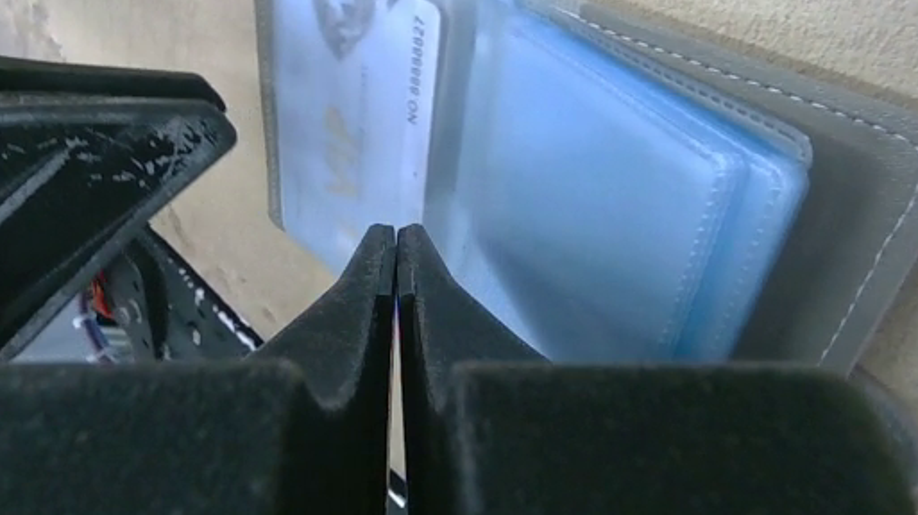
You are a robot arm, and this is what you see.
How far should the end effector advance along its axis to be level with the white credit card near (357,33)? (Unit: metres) 0.041 metres
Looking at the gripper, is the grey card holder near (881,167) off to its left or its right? Right
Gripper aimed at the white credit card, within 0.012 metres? No
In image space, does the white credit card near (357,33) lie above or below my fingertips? Above
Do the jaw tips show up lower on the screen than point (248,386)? No
